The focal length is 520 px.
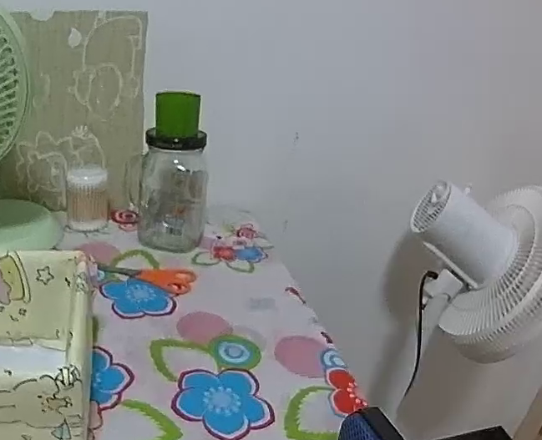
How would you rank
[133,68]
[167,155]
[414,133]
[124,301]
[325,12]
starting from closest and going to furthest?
[124,301]
[167,155]
[133,68]
[325,12]
[414,133]

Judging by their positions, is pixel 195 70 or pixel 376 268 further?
pixel 376 268

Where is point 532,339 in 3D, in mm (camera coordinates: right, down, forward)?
(389, 155, 663)

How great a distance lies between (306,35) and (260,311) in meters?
0.414

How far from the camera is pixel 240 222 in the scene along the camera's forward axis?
728 millimetres

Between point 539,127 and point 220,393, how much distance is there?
0.850 meters

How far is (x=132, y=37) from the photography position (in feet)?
2.114

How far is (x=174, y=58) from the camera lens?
0.673 metres

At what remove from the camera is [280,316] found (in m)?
0.524

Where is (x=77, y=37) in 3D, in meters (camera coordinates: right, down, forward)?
(-0.243, -0.249, 0.619)

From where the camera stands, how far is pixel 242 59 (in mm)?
704

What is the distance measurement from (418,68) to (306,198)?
286 millimetres

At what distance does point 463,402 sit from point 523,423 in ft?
0.775

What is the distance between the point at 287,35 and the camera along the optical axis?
710 millimetres

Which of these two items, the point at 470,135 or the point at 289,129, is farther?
the point at 470,135

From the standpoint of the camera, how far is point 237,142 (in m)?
0.747

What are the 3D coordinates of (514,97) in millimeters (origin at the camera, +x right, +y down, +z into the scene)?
(472, -230, 877)

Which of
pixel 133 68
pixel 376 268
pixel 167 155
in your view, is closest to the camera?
pixel 167 155

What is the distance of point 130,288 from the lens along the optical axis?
0.525 m

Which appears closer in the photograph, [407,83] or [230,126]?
[230,126]

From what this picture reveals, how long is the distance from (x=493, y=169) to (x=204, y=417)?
771 millimetres

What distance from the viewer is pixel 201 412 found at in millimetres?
375

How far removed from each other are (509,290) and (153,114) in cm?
56.8
